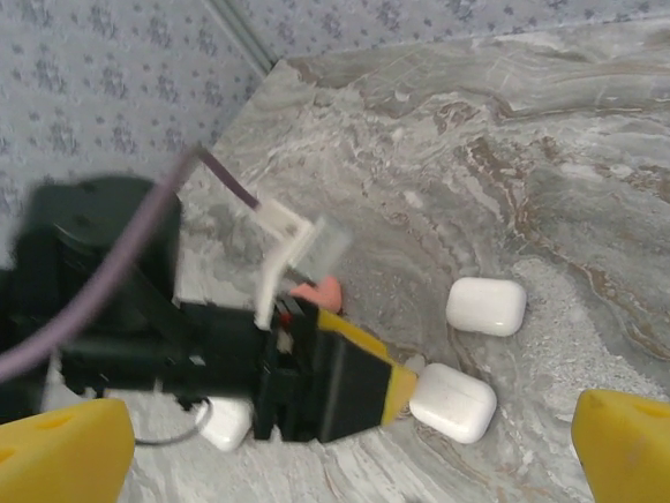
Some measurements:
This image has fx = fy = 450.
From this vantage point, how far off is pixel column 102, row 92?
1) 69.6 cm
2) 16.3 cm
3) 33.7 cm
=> 1)
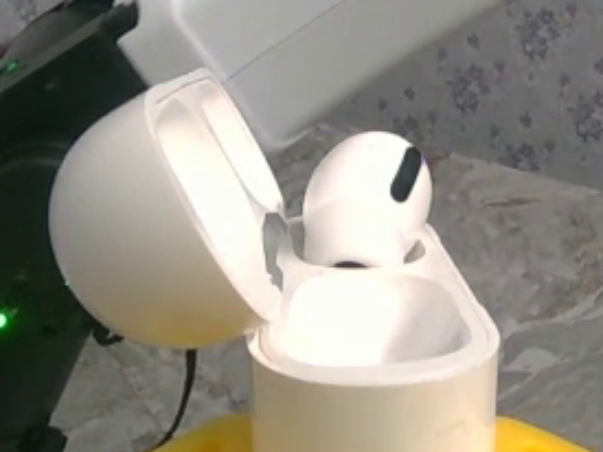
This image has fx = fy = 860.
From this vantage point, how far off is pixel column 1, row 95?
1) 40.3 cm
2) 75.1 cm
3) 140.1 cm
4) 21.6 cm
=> 4)
